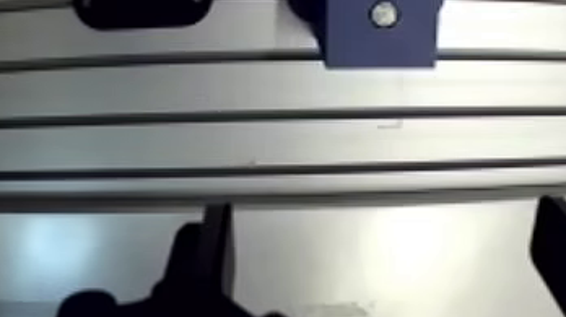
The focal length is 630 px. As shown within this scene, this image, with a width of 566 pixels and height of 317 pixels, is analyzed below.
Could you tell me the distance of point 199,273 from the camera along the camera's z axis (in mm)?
129

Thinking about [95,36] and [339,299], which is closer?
[95,36]

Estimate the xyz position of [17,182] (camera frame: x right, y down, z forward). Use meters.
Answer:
(-0.234, 0.022, 0.515)

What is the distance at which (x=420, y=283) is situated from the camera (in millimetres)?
571

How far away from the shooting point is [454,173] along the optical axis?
53.1 cm

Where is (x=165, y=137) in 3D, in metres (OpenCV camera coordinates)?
(-0.095, -0.017, 0.501)

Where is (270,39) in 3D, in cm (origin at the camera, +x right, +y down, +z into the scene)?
(-0.9, -9.0, 46.7)

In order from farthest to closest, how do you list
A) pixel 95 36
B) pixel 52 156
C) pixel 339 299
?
pixel 339 299, pixel 52 156, pixel 95 36

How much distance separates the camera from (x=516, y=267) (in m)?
0.571

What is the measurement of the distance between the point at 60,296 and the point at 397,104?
0.355 metres

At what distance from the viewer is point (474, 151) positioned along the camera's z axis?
20.48 inches

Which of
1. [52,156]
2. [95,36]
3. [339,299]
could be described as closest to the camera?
[95,36]

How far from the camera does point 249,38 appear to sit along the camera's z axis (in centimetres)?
46.6

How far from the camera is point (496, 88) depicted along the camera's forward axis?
49.4 centimetres

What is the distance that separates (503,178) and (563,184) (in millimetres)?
65

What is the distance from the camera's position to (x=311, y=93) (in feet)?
1.606

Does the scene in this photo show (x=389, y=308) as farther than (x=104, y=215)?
Yes

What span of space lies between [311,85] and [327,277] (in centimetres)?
18.1

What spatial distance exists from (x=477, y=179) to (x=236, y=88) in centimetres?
22.6

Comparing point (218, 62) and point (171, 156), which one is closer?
point (218, 62)

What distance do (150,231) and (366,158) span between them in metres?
0.194

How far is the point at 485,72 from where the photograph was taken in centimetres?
48.7

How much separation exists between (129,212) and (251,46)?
17.5cm
